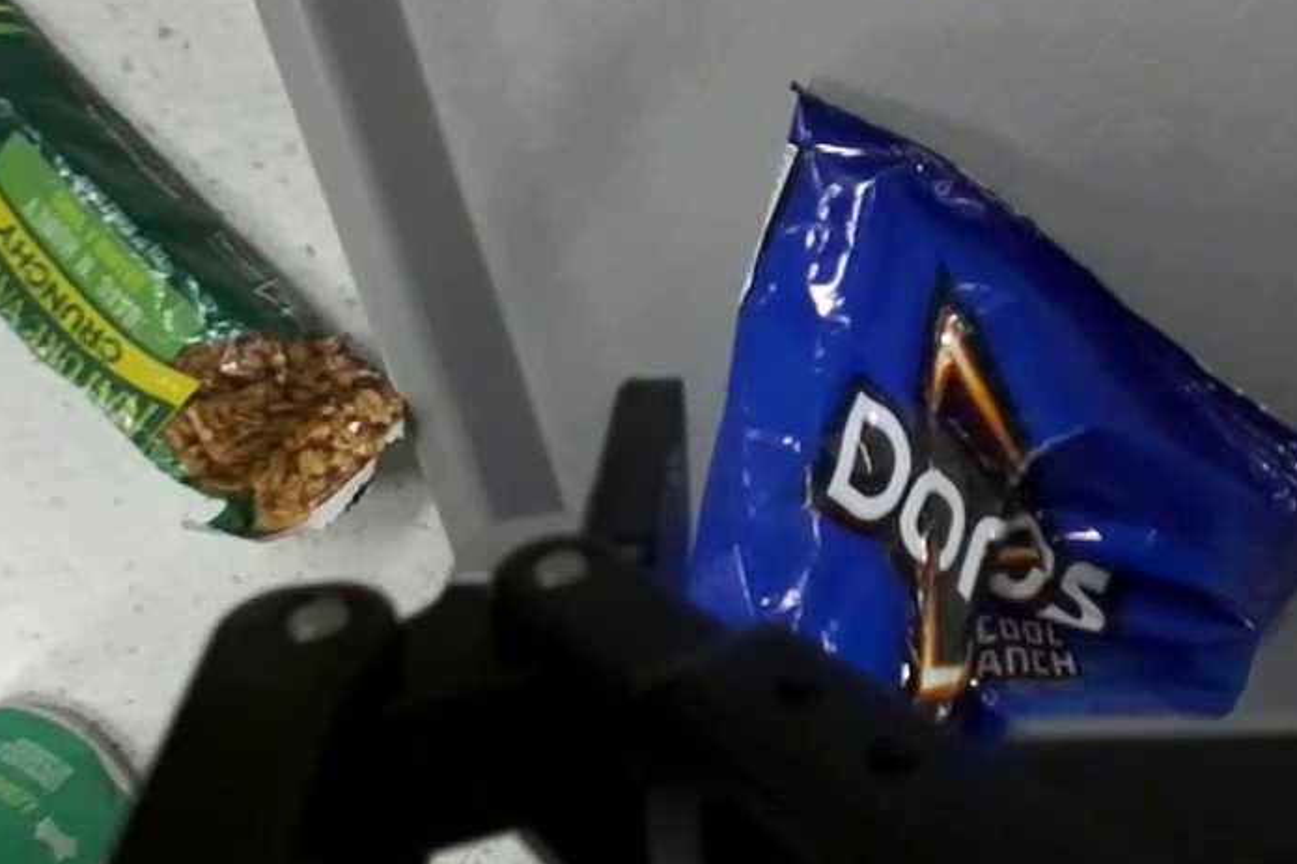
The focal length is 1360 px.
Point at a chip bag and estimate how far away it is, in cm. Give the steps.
Position in the image: (1014, 508)
Edges: (736, 344), (1294, 592)
Span in pixels = √((1294 − 736)² + (592 − 344)²) = 611 px
Actual span ≈ 10.2 cm
Distance = focal length × actual span / span in pixels = 1360 × 10.2 / 611 = 22.7 cm
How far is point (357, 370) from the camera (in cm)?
27.1
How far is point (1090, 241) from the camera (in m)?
0.250
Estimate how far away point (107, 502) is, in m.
0.316
